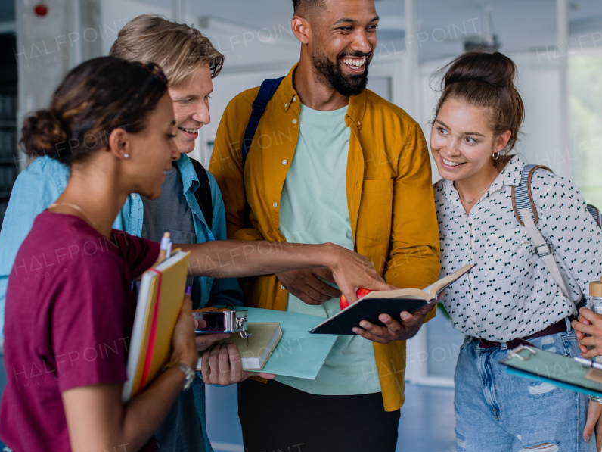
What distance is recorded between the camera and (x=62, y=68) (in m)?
6.63

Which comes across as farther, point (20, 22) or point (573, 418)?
point (20, 22)

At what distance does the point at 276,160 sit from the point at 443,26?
8.11 m

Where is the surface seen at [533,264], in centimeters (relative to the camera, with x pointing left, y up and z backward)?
(-68, -11, -189)

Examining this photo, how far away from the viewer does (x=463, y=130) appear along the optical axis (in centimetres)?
193

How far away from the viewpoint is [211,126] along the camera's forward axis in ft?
20.5

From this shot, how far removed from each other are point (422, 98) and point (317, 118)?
355 centimetres

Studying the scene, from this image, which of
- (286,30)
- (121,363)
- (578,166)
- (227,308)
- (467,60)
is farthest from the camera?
(286,30)

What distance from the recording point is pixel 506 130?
198 centimetres

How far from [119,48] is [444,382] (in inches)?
164

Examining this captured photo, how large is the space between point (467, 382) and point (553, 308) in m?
0.33

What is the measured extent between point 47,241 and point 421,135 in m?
1.30

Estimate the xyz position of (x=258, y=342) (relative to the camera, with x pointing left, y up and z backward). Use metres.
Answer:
(0.10, -0.29, -1.66)

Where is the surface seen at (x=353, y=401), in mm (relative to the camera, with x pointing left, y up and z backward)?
(-161, -534, -2013)

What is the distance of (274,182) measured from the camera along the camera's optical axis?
205 centimetres

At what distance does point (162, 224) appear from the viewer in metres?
1.82

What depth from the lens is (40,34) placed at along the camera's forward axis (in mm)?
6628

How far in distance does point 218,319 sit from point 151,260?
22 cm

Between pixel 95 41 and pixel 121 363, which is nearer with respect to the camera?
pixel 121 363

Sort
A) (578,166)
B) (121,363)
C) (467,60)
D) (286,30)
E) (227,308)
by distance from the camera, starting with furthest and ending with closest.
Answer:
(286,30) → (578,166) → (467,60) → (227,308) → (121,363)

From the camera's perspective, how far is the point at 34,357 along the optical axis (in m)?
1.12

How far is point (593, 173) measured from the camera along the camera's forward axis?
22.4ft
